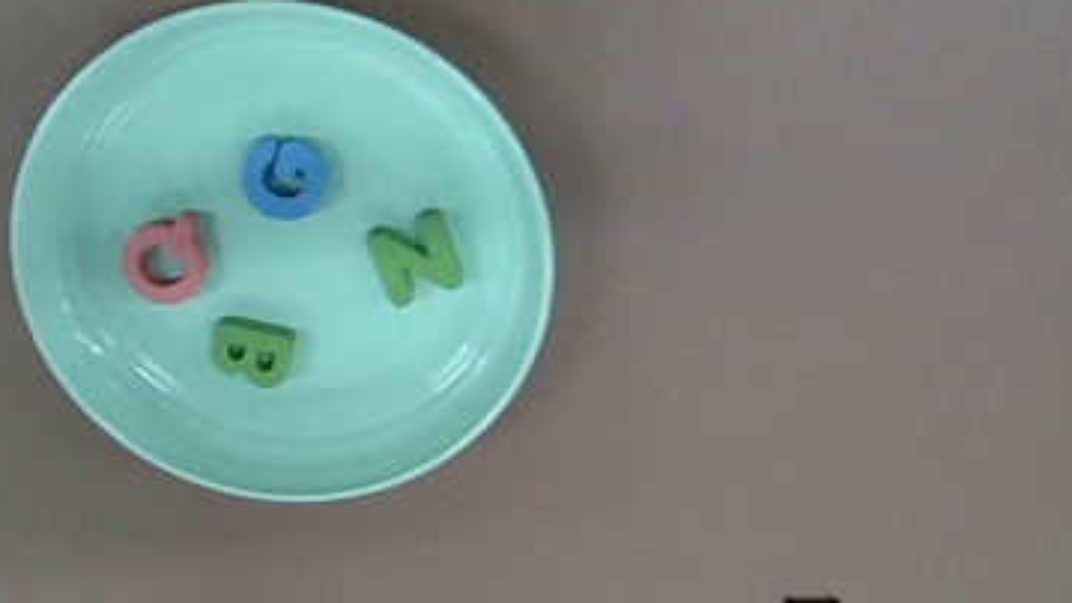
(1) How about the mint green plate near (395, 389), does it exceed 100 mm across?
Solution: yes
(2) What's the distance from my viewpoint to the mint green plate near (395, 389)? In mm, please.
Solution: about 458 mm
